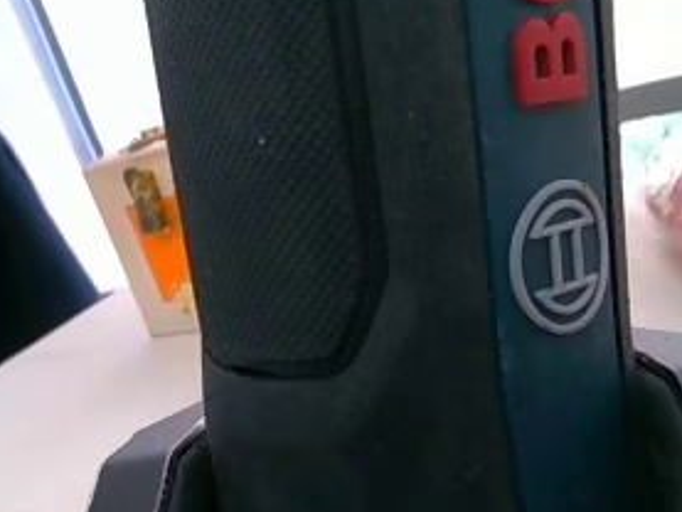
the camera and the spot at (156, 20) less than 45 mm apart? nope
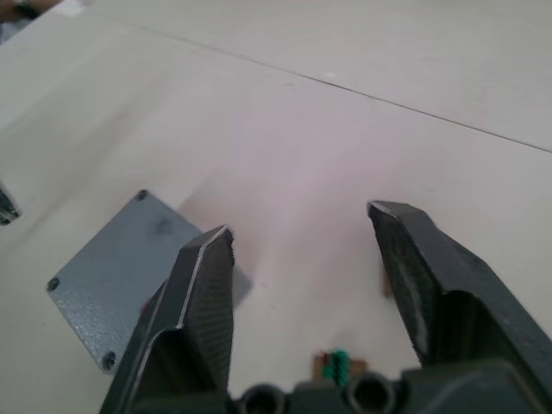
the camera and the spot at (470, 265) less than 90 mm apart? yep
